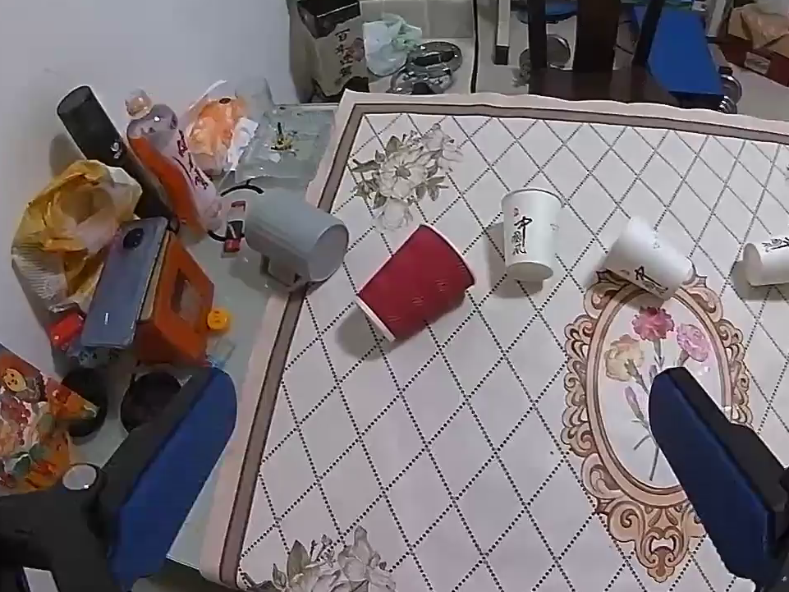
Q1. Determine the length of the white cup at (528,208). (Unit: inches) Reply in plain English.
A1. In real life, the white cup at (528,208) is about 4.0 inches long.

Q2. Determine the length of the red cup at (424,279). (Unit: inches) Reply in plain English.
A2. In real life, the red cup at (424,279) is about 4.4 inches long.

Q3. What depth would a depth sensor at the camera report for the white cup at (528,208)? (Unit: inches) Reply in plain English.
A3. The estimated depth of the white cup at (528,208) from the camera is 21.3 inches.

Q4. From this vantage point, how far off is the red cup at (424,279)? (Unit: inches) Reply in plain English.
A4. Seen from the camera, the red cup at (424,279) lies at a depth of 19.6 inches.

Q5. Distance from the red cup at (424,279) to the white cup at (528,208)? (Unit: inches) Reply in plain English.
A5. Measured in 3D, the distance from the white cup at (528,208) to the red cup at (424,279) is 5.5 inches.

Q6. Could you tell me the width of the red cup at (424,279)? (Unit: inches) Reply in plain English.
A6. The width of the red cup at (424,279) is 3.1 inches.

